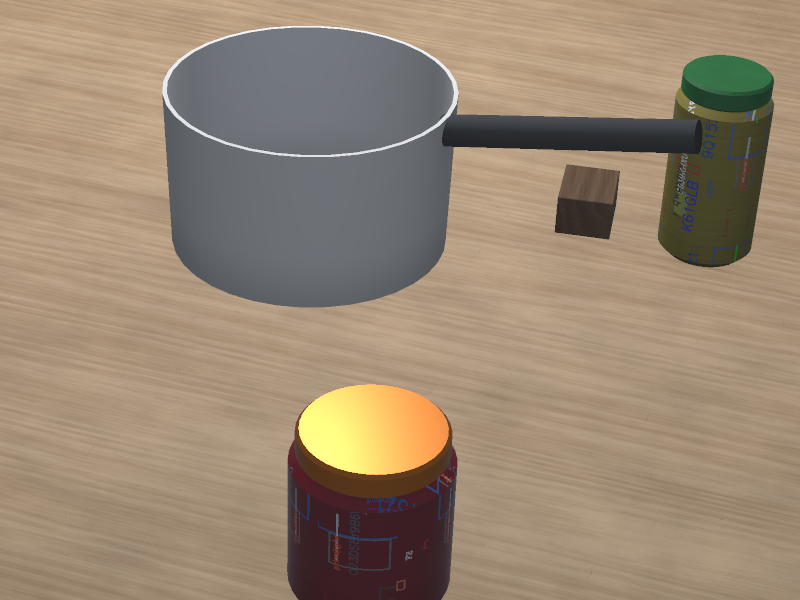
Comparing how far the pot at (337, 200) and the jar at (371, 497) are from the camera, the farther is the pot.
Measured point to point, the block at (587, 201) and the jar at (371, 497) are 0.4 meters apart.
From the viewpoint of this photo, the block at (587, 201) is 1.3 meters away.
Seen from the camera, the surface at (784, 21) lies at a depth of 1.6 meters.
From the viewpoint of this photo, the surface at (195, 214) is 1.2 meters away.
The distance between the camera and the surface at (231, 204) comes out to 1.2 meters.
